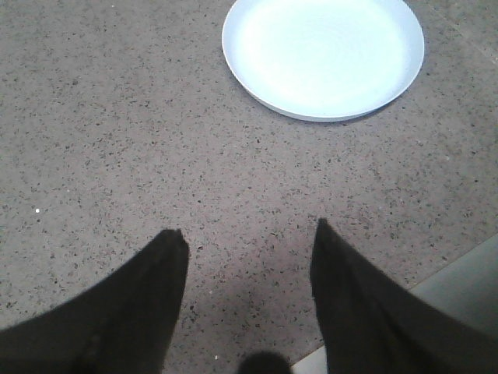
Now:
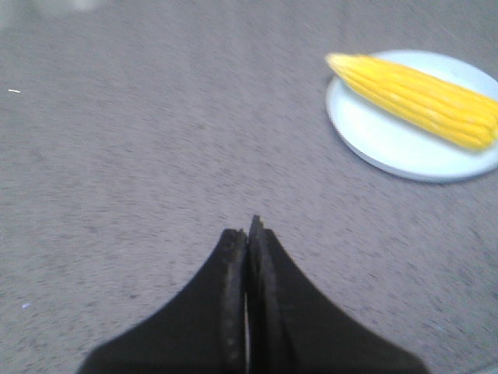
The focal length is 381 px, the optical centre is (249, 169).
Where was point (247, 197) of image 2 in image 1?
[137, 165]
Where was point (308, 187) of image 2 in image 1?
[205, 144]
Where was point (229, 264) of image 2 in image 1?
on the gripper
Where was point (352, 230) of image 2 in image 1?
[253, 187]
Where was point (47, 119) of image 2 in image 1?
out of view
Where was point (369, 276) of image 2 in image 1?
[271, 236]
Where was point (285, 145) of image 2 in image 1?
[177, 96]
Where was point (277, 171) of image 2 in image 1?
[169, 128]
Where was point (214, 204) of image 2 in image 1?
[99, 178]
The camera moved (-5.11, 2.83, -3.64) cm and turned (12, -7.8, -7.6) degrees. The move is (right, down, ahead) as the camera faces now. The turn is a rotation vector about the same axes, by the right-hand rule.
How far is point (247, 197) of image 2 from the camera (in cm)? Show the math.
Match in image 1: (137, 165)
Lens distortion: small
Without the rotation = (137, 165) rotated by (-12, 7.8, 7.6) degrees = (186, 233)
Shift in x = 186 - 247 = -61 px
Pixels from centre = 186 - 249 = -63 px
Depth = (focal length × move right - pixels from centre × move ahead) / shift = (381 × (-5.11) - (-63) × (-3.64)) / (-61) = (-1946.91 - 229.32) / (-61) = -2176.23 / (-61) = 35.7 cm
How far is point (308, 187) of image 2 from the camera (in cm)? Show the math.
Match in image 1: (205, 144)
Lens distortion: small
Without the rotation = (205, 144) rotated by (-12, 7.8, 7.6) degrees = (255, 222)
Shift in x = 255 - 308 = -53 px
Pixels from centre = 255 - 249 = 6 px
Depth = (focal length × move right - pixels from centre × move ahead) / shift = (381 × (-5.11) - 6 × (-3.64)) / (-53) = (-1946.91 - (-21.84)) / (-53) = -1925.07 / (-53) = 36.3 cm
